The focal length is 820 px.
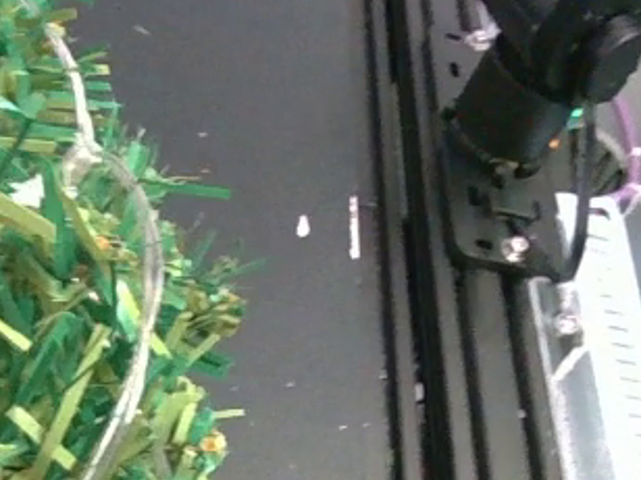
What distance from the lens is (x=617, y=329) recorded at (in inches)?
18.39

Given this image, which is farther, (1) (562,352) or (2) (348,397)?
(1) (562,352)

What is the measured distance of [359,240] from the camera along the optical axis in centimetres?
45.1

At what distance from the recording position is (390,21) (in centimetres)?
59.0

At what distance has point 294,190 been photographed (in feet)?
1.506

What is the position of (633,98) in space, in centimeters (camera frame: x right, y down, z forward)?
(22.3, -9.9, 61.6)

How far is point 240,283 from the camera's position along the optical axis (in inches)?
16.00

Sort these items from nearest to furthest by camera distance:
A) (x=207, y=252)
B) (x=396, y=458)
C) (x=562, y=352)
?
1. (x=396, y=458)
2. (x=207, y=252)
3. (x=562, y=352)

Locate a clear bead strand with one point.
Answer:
(152, 275)

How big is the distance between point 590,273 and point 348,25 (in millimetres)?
228

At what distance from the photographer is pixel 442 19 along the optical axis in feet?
1.948

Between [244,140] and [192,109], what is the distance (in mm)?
35

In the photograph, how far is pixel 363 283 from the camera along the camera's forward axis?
0.433 meters

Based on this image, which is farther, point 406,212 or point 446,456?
point 406,212

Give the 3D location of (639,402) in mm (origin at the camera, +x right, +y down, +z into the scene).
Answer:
(170, 87, 439)

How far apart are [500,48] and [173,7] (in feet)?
0.661

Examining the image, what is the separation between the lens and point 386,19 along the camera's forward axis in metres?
0.589

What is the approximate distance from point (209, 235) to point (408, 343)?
116 mm
